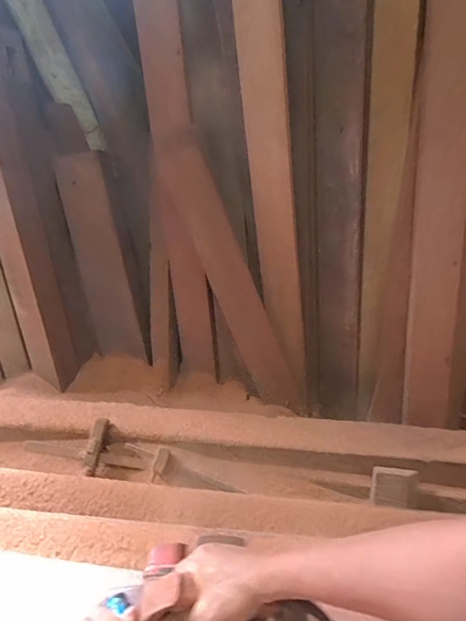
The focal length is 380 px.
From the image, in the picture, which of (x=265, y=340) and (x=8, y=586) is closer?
(x=8, y=586)

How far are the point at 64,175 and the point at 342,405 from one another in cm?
101.9

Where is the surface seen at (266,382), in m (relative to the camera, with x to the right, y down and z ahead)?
(0.100, 0.215, 1.138)

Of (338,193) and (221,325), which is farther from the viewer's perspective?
(221,325)

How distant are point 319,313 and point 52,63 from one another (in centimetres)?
109.0

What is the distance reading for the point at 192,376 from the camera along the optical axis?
46.83 inches

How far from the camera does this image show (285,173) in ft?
3.092

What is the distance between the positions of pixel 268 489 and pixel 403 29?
1112mm

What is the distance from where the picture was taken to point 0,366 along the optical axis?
1238mm

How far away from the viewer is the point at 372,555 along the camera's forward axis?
36.4cm

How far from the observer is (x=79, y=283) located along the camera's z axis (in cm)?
116.0

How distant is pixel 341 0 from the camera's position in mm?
747

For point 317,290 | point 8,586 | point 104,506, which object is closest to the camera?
point 8,586

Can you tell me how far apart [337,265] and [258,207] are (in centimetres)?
25.8

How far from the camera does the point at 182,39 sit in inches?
32.40

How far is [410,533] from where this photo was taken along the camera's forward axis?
14.07 inches

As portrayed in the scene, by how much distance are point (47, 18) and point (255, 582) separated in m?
1.439

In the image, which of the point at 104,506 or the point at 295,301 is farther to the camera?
the point at 295,301

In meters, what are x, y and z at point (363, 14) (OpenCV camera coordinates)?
(0.263, -0.598, 0.770)

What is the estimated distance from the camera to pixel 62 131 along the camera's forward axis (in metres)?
1.096

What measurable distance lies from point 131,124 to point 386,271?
81.3 cm

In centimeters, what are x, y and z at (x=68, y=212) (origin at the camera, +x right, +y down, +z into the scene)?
(-47.3, -28.1, 109.8)

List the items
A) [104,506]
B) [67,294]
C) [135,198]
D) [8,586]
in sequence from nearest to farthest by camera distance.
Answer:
1. [8,586]
2. [104,506]
3. [67,294]
4. [135,198]
